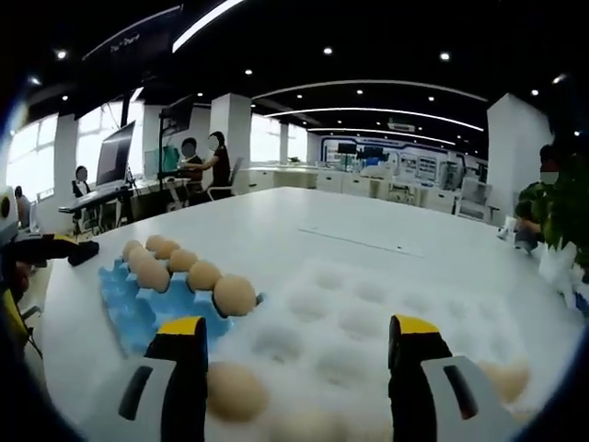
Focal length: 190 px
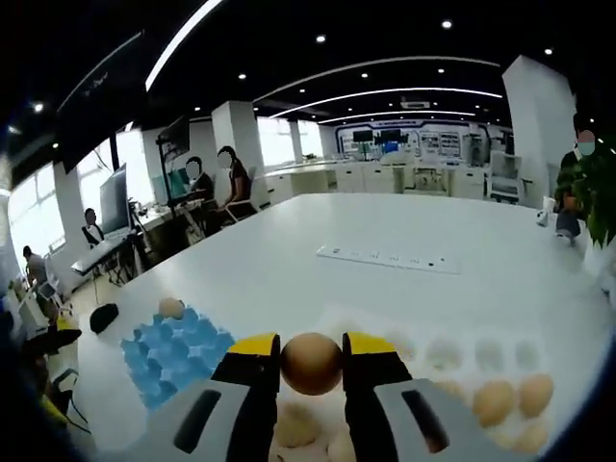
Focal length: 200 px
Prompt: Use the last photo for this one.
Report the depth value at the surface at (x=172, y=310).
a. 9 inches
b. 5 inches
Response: a

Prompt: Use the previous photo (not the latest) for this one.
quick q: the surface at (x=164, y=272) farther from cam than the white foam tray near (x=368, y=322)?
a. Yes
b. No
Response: a

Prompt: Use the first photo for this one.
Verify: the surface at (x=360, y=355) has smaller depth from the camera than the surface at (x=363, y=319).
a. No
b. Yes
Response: b

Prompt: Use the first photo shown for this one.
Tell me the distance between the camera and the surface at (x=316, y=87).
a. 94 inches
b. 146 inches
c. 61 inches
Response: b

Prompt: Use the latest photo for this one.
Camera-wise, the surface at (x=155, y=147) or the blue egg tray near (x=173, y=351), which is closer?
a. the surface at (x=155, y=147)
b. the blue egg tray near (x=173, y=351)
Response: b

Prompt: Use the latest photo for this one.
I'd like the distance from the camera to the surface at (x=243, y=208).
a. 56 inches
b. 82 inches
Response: b

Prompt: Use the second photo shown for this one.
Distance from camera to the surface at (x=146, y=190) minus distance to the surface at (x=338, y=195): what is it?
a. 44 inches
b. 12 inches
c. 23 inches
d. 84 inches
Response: d

